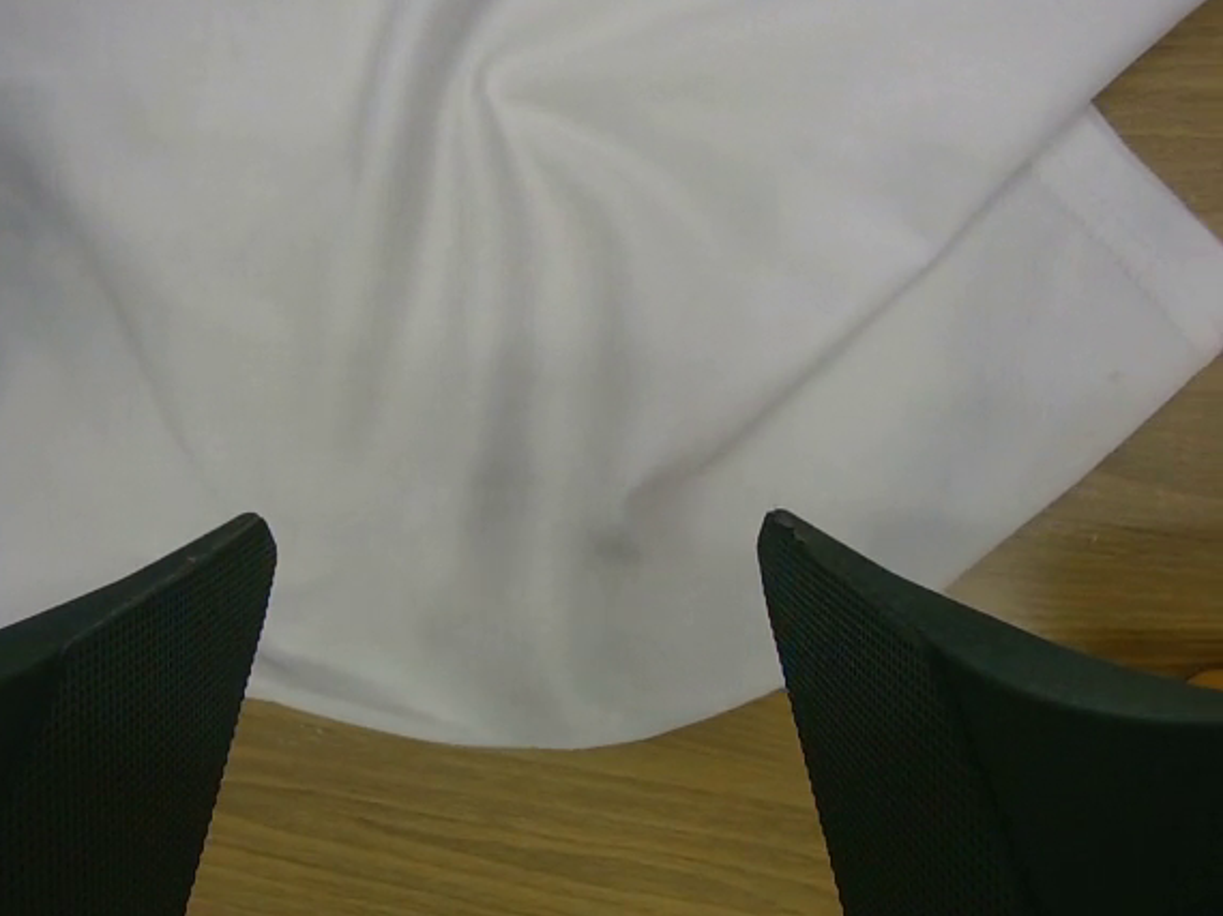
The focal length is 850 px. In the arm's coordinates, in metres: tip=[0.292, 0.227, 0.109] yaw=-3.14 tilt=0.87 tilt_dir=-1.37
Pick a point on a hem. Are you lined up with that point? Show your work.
Hem: pixel (496, 698)
Spot straight below the gripper: (600, 484)
Offset right in the image ≈ -0.033 m
Offset up in the image ≈ -0.065 m
Image right, in the arm's axes = (cos(yaw), sin(yaw)) = (cos(-3.14), sin(-3.14)) = (-1.000, -0.002)
Image up, in the arm's axes = (-sin(yaw), cos(yaw)) = (0.002, -1.000)
Move = offset right × image right + offset up × image up = -0.033 × (-1.000, -0.002) + (-0.065) × (0.002, -1.000) = (0.033, 0.065) m
Target = tip + move = (0.292, 0.227) + (0.033, 0.065) = (0.325, 0.292) m
Length of the move = √(0.033² + 0.065²) = 0.073 m
Lined up (within 0.02 m)? 0.073 ≥ 0.02, so no
